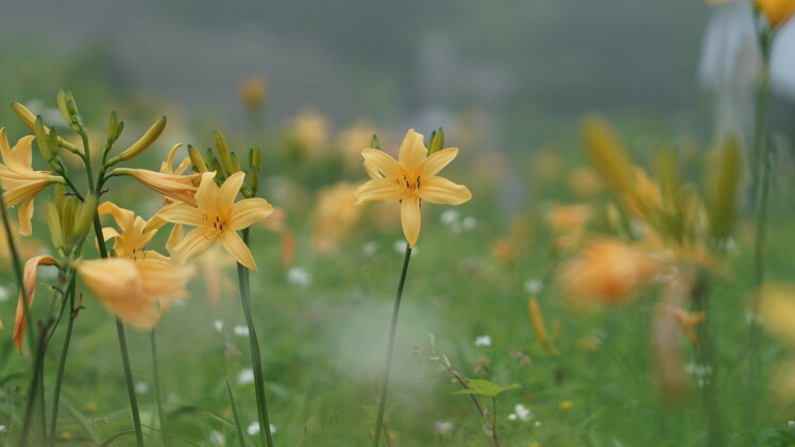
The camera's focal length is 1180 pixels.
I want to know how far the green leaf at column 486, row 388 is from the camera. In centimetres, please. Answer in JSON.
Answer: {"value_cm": 87.9}
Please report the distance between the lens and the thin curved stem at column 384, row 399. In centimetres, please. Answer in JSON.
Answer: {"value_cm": 82.9}
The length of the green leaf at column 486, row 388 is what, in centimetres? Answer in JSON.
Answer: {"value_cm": 4.9}
